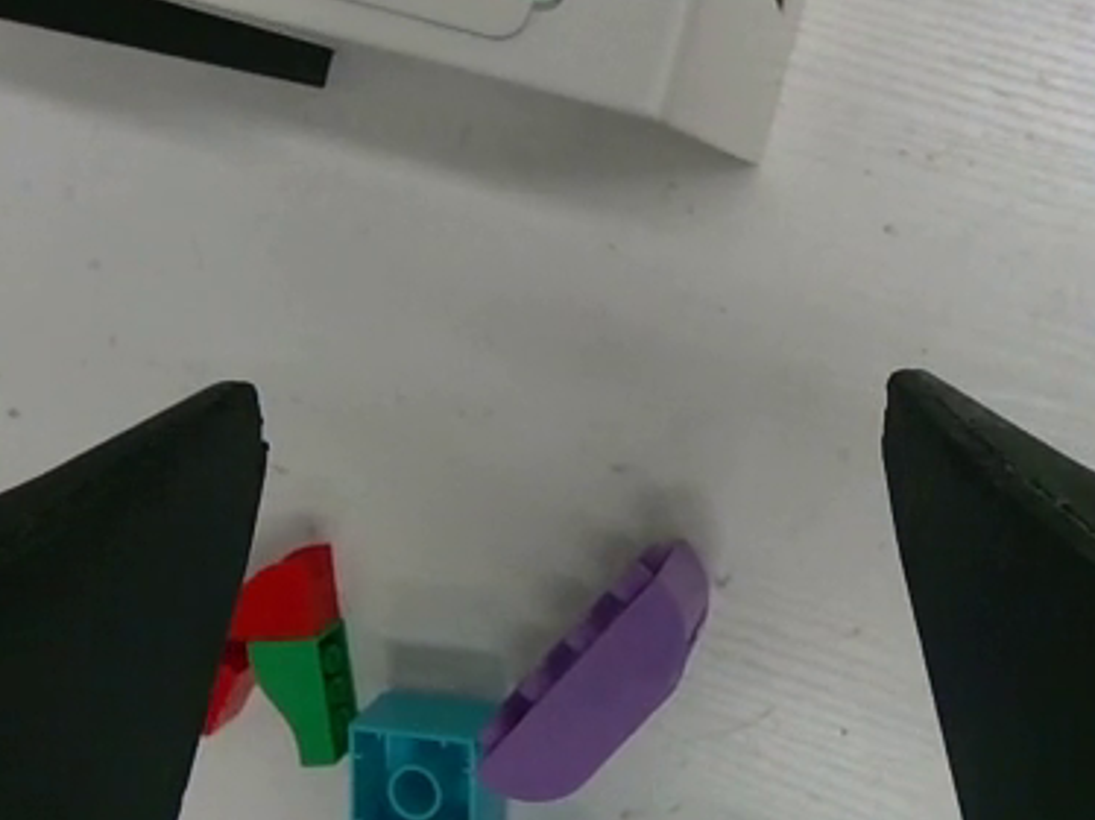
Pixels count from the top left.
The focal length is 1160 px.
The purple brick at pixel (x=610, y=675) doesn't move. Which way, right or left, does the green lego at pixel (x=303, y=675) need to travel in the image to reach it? Right
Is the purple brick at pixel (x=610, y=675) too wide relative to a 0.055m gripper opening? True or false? False
